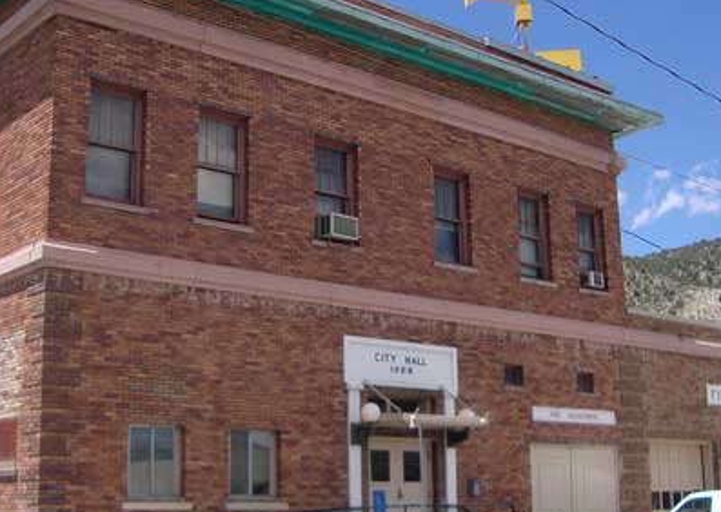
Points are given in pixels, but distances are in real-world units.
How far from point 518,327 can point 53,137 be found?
34.5 ft

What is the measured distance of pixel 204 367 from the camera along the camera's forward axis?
17.8 meters

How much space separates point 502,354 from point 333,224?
4.99 meters

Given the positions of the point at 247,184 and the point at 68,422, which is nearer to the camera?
the point at 68,422

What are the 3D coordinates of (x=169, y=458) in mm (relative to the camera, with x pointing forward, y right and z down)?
(17227, -2842, 3018)

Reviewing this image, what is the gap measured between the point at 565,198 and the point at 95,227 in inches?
468

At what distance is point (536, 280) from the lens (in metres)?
24.3

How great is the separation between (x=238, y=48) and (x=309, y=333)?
491cm

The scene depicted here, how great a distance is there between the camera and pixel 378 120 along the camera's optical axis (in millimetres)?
21585

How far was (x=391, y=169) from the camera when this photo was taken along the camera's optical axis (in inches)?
853

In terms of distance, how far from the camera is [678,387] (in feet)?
89.9

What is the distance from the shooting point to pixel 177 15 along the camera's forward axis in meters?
18.5

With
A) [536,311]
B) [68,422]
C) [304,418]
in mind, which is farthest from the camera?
[536,311]

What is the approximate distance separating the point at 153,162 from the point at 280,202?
2547 millimetres

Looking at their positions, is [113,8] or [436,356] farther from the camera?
[436,356]

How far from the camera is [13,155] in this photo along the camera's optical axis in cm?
1781

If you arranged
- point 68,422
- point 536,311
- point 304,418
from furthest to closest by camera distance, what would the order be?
point 536,311 → point 304,418 → point 68,422

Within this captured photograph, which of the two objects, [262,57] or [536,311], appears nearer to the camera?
[262,57]

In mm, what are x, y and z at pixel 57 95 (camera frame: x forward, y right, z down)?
(16983, -4470, -2370)

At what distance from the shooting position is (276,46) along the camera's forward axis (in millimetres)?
19882

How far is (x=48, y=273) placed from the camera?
644 inches

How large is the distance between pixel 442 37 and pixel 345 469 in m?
8.81

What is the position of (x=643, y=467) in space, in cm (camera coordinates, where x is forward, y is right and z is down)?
(2577, 625, 467)
